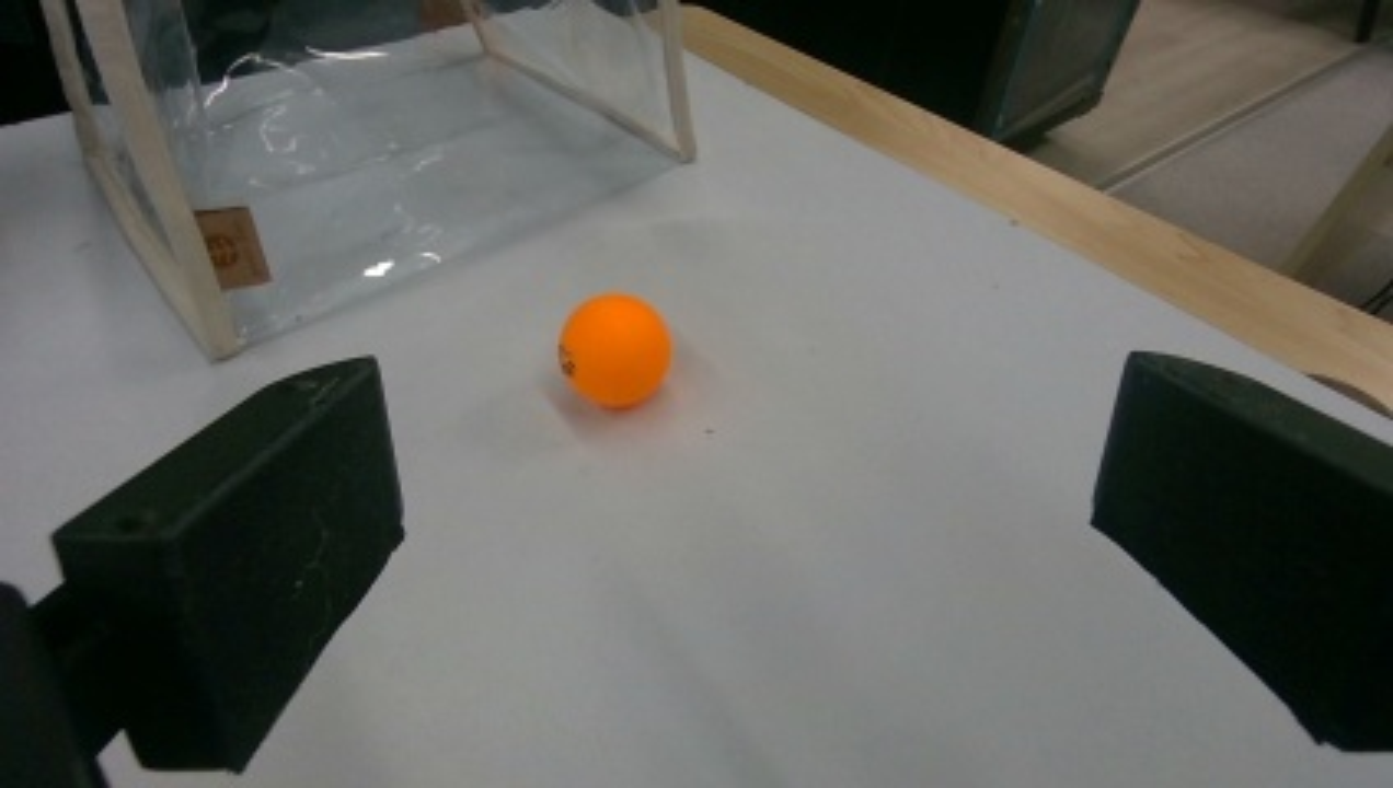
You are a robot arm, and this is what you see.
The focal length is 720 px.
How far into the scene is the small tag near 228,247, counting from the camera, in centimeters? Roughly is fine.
I'd say 26 centimeters.
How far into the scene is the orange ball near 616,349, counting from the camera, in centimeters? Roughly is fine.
I'd say 24 centimeters.
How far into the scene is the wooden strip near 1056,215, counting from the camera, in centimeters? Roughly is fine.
I'd say 39 centimeters.
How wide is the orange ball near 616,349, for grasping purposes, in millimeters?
I'd estimate 39 millimeters.
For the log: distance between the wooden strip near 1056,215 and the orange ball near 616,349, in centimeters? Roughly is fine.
I'd say 28 centimeters.
